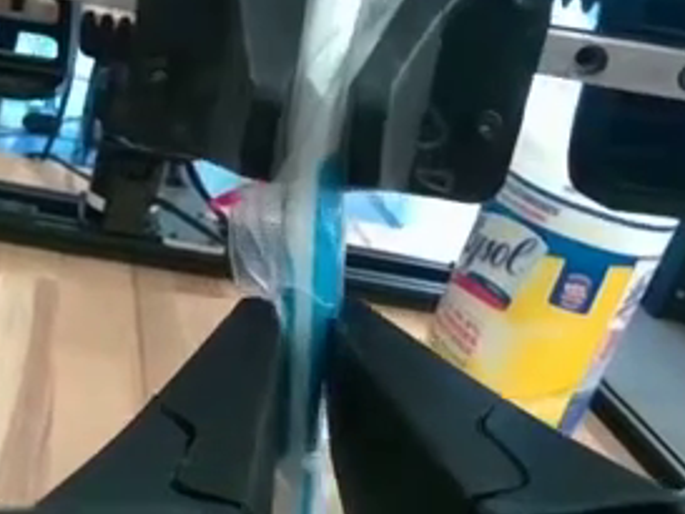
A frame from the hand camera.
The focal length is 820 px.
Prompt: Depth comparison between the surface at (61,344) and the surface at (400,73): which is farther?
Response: The surface at (61,344)

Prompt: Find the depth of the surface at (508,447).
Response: 2.8 inches

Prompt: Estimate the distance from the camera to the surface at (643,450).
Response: 23.9 inches

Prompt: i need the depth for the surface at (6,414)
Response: 16.5 inches

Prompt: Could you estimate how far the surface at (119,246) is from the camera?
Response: 23.8 inches

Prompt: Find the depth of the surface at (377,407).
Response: 3.3 inches

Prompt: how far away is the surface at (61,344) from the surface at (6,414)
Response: 3.0 inches

